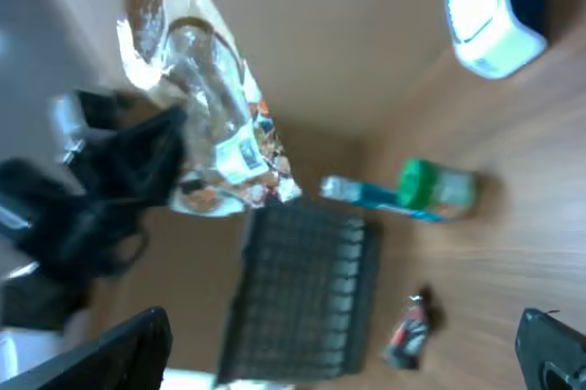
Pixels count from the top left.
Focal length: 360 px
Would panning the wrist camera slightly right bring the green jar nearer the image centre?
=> Yes.
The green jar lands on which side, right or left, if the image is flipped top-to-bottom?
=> Right.
